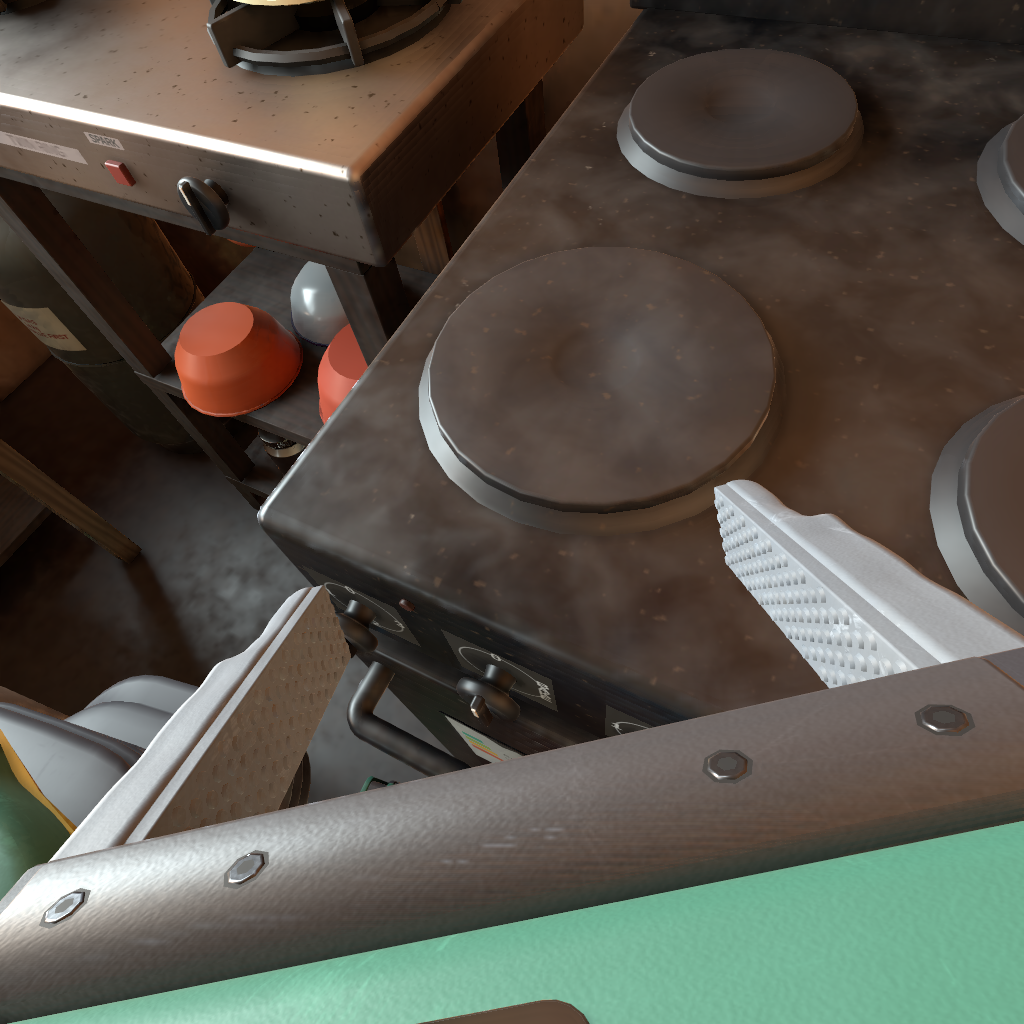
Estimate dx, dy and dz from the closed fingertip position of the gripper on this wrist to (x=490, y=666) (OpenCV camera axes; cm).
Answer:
(-1.5, 6.3, 15.8)

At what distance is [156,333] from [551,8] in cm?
96.8

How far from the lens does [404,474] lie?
1.099 feet

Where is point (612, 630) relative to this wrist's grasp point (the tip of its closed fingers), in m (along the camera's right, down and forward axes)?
(0.040, 0.033, 0.096)

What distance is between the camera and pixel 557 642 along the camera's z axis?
0.924 feet

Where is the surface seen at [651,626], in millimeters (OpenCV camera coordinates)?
(60, 49, 280)

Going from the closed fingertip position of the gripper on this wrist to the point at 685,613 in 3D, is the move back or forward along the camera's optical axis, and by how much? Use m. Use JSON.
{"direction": "forward", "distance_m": 0.096}

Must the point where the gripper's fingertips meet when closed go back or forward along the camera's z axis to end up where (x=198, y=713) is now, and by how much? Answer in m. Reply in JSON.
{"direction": "back", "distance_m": 0.057}

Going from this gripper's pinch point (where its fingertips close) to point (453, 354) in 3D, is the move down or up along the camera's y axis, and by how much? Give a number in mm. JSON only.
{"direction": "up", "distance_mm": 103}

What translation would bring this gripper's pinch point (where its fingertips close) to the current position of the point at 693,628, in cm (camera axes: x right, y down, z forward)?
(7.3, 3.2, 9.2)

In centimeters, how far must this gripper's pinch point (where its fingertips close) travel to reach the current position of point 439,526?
13.8

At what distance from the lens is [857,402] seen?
1.073 ft

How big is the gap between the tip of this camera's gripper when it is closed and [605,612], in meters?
0.110

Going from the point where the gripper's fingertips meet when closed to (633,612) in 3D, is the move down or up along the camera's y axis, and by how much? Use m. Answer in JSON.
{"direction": "down", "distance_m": 0.026}

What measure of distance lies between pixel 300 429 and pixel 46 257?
1.242 feet

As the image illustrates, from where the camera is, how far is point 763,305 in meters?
0.368

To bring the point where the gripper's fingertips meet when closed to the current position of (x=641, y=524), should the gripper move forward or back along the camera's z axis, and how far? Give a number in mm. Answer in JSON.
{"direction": "forward", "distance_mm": 118}

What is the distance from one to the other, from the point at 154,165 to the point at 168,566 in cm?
102.8

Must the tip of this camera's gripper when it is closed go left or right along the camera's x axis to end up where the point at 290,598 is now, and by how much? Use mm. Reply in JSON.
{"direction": "left", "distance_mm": 65}

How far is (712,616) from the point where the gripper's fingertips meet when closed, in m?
0.128
